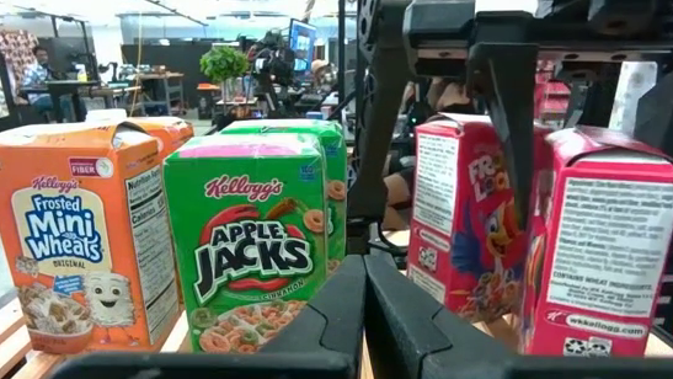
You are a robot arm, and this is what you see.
**The point at (204, 43) or the point at (561, 23), farther from camera?**
The point at (204, 43) is farther.

**Tell me how far it is between the point at (561, 23) and the point at (204, 43). Answer in centimetres.**
~525.9 centimeters

**What distance is the point at (153, 215) from the camera at in centimetres?**
21.5 centimeters or so.

**I need to know which is nearer the camera, the point at (372, 186) or the point at (30, 336).**
Closer: the point at (30, 336)

**How far from the camera would you say the point at (634, 183) is in centimetres?**
Close to 14.8 centimeters.

